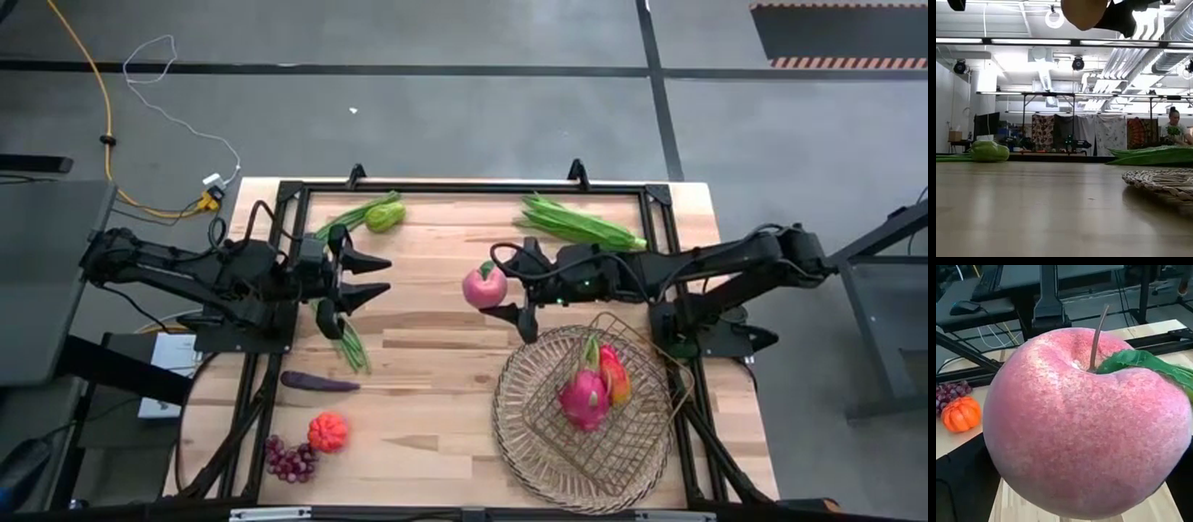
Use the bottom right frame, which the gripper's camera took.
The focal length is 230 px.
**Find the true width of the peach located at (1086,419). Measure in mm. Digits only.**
65

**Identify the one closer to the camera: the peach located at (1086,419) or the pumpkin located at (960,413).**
peach

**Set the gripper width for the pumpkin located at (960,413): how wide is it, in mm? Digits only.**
77

